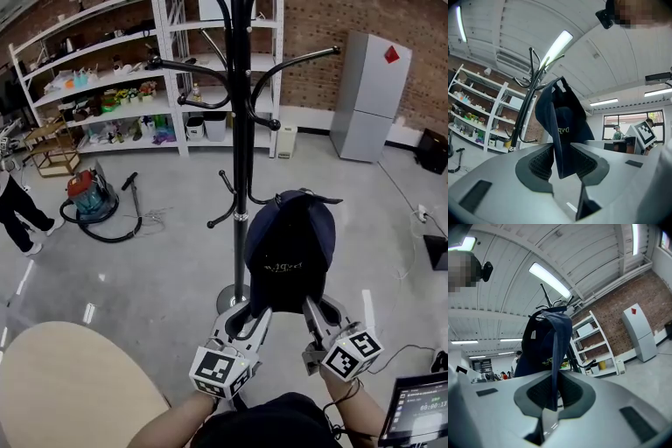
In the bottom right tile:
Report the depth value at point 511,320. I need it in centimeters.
About 185 centimetres.

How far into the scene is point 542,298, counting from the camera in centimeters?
About 189 centimetres.

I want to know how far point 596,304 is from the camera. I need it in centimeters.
About 229 centimetres.

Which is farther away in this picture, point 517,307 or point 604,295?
Point 604,295.

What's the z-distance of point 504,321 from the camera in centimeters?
About 197 centimetres.

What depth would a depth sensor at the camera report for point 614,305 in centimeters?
About 189 centimetres.

